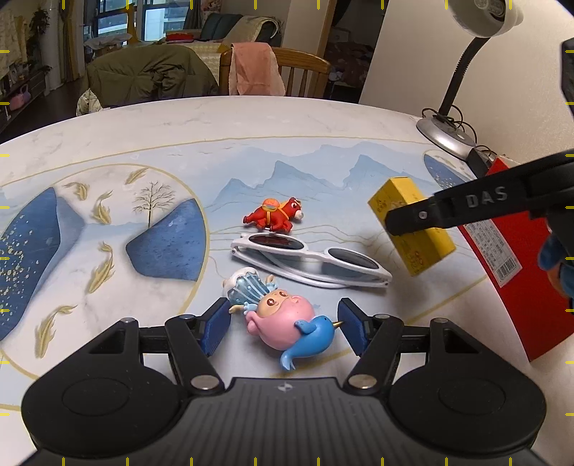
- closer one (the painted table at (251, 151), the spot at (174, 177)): the spot at (174, 177)
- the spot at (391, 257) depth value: 0.239 m
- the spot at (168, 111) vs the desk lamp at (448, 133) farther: the desk lamp at (448, 133)
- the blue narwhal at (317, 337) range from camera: 0.126 m
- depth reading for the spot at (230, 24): 2.044 m
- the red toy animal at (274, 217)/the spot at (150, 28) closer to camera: the red toy animal at (274, 217)
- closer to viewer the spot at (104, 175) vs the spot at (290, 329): the spot at (290, 329)
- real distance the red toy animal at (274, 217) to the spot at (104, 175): 0.207 m
